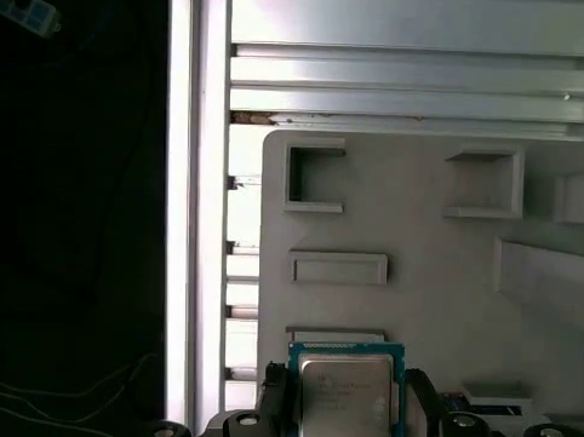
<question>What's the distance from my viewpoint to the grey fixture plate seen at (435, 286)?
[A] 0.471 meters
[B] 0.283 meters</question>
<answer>[B]</answer>
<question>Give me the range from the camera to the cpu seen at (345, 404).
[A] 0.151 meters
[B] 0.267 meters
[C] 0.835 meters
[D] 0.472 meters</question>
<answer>[A]</answer>
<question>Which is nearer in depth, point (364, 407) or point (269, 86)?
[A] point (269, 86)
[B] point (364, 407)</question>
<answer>[B]</answer>
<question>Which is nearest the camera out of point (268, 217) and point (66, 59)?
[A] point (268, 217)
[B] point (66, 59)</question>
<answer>[A]</answer>
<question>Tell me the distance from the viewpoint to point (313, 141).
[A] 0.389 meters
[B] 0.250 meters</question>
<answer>[B]</answer>
